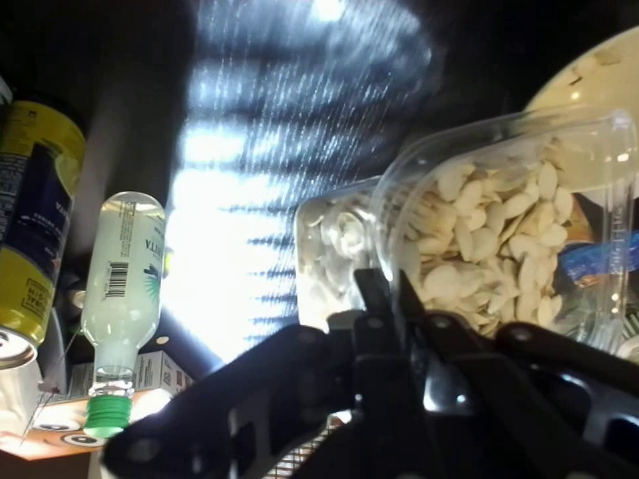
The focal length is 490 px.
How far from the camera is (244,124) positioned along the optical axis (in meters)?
0.323

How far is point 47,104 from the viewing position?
0.285 m

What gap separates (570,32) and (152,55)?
0.800ft

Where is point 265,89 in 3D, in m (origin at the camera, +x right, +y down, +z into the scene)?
(-0.034, -0.093, 0.303)

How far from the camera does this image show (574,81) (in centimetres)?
31.6

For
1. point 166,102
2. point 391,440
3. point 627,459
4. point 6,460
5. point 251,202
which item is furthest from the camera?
point 6,460

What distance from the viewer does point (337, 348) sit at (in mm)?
125

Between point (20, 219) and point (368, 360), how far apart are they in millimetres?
215

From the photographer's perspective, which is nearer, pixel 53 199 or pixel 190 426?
pixel 190 426

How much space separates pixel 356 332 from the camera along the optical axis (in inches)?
4.88

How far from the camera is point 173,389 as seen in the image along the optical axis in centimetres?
59.9

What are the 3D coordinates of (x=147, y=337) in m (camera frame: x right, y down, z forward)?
(-0.116, 0.066, 0.323)

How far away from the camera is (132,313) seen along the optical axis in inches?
12.21

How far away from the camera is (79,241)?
1.312 feet

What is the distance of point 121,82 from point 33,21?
5.3 centimetres

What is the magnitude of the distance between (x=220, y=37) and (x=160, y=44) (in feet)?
0.111

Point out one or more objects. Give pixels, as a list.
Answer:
- clear lunchbox (617, 219)
